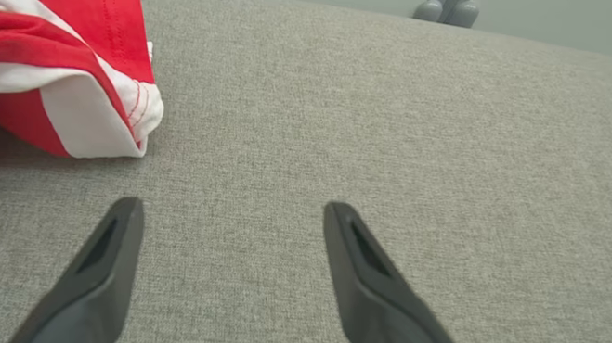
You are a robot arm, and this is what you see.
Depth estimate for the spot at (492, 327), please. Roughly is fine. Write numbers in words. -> Twenty-two centimetres.
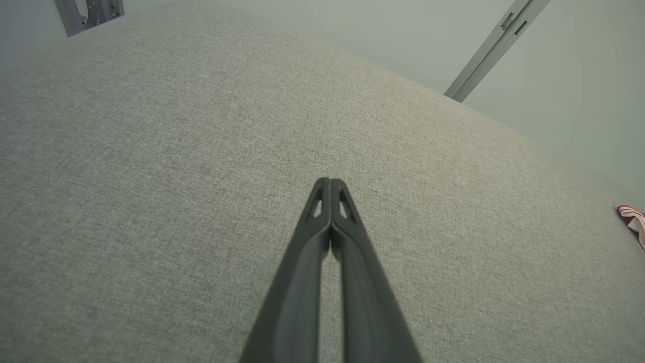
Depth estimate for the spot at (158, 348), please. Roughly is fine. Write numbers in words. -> Eleven centimetres.
